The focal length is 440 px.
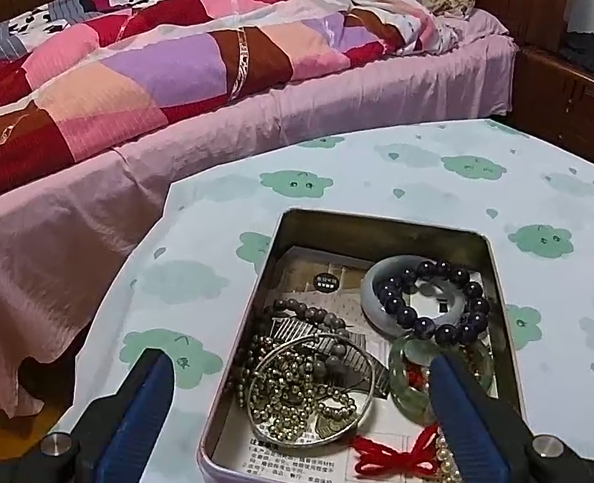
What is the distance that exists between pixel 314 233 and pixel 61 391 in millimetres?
873

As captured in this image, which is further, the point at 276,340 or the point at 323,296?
the point at 323,296

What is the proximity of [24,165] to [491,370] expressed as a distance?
788 mm

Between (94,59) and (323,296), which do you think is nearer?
(323,296)

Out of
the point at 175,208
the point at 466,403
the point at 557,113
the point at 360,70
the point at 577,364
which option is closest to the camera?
the point at 466,403

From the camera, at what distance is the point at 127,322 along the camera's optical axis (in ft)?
0.922

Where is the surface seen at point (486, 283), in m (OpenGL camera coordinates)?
(0.129, -0.029, -0.281)

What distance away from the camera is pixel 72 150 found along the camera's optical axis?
0.731m

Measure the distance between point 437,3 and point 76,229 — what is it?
1.522 meters

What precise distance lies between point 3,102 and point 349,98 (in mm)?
852

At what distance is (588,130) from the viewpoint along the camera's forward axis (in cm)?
133.2

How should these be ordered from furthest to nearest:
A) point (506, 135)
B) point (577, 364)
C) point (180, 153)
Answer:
point (180, 153), point (506, 135), point (577, 364)

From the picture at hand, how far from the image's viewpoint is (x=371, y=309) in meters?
0.287

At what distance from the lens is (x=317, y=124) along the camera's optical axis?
101.4 centimetres

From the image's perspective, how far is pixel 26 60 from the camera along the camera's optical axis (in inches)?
36.36

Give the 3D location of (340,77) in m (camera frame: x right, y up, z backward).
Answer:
(0.113, 0.425, -1.085)

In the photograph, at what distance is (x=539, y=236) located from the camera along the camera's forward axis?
0.357m

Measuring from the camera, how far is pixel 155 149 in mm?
808

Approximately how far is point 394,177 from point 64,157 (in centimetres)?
61.1

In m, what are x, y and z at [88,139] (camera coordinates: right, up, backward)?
(-0.392, 0.191, -0.749)

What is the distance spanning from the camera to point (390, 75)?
45.07 inches

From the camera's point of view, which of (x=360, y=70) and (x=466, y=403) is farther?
(x=360, y=70)

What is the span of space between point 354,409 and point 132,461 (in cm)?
16.9
